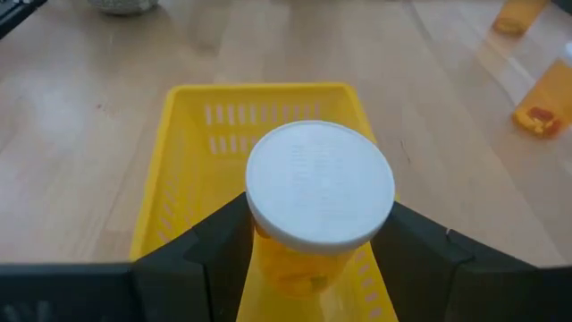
### To head to the white cap at [320, 184], should the basket at [217, 119] move down or up in the image?
down

### When the white cap at [320, 184] is the comparison point, does the bottle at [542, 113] sit closer to the camera or farther from it?
farther

### to bring the white cap at [320, 184] to the basket at [217, 119], closer to camera or farther from camera?
farther

### In the image, is the bottle down or up with respect to the white cap at [320, 184]?
up

